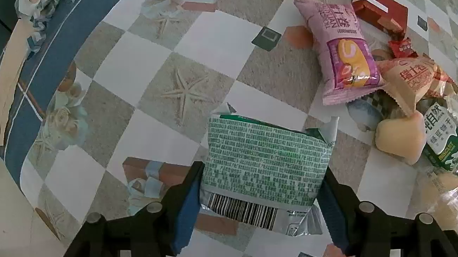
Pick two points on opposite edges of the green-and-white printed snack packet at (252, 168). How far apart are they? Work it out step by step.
Real size ~ 5.5 cm
Edge pixels: (205, 162), (323, 177)
Size in the image = sqrt((323 - 205)**2 + (177 - 162)**2) = 119 px
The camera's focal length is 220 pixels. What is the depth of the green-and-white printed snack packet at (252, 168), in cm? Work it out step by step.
Depth = focal length * real size / size in the image = 220 * 5.5 / 119 = 10.2 cm
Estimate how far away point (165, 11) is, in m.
0.19
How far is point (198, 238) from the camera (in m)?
0.14
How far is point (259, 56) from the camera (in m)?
0.18
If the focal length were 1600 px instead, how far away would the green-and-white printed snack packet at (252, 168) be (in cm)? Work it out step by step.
Depth = focal length * real size / size in the image = 1600 * 5.5 / 119 = 73.9 cm
